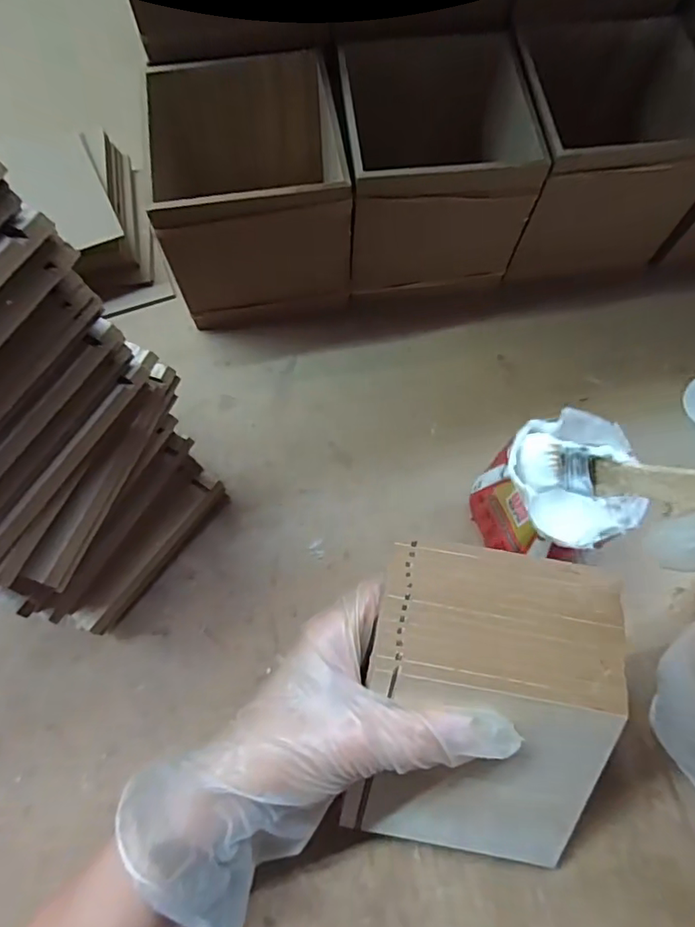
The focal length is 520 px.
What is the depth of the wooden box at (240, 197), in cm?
34.8
